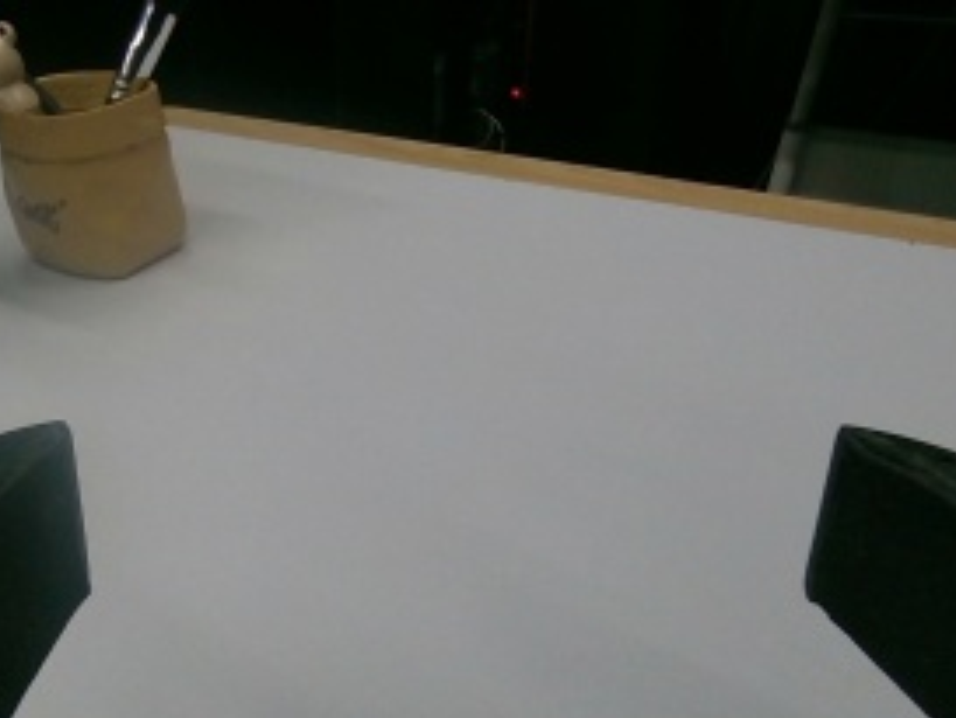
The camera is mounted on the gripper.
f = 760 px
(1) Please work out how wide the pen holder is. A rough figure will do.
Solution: 8 cm or so.
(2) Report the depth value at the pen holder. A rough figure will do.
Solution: Its depth is about 32 cm.
